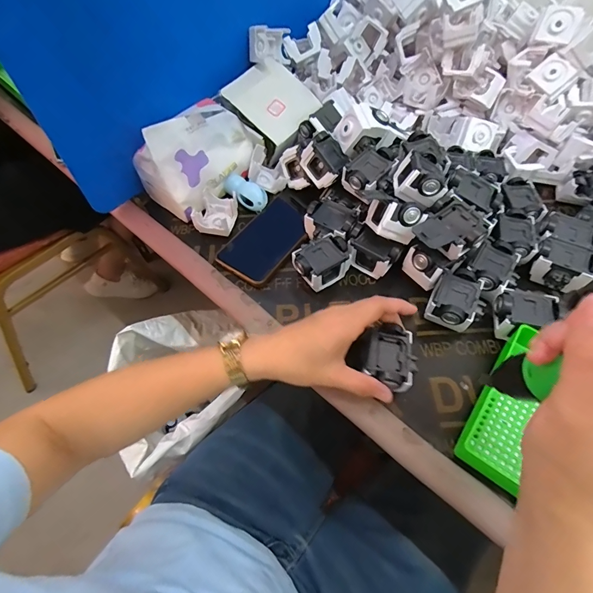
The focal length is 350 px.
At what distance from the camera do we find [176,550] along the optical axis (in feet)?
1.21

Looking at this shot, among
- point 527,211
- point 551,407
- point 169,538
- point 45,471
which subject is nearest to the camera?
point 551,407

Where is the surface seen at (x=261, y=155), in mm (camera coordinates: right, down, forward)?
(-50, -202, 506)

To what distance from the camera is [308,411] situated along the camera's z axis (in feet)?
1.70

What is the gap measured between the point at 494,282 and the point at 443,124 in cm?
31.9

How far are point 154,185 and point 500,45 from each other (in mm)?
548

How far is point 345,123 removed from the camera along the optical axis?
449 mm

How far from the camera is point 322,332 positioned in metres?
0.32

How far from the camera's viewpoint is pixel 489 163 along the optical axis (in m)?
0.49

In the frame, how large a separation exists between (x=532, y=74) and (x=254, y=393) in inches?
24.99

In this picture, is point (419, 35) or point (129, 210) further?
point (419, 35)

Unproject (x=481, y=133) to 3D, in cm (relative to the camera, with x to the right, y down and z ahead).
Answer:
(26.7, -23.5, 51.0)

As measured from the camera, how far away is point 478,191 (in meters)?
0.41

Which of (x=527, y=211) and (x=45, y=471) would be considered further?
(x=527, y=211)

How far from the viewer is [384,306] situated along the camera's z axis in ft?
1.07

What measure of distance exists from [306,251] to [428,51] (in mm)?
373

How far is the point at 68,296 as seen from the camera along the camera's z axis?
116.7 cm

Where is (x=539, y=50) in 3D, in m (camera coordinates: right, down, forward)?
(0.346, -0.351, 0.504)

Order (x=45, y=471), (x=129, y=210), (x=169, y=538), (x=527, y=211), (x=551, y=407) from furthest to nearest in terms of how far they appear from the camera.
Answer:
(x=129, y=210) > (x=527, y=211) > (x=169, y=538) > (x=45, y=471) > (x=551, y=407)

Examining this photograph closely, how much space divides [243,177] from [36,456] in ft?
1.33

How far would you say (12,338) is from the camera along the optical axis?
37.00 inches

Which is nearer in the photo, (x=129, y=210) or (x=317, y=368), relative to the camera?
(x=317, y=368)
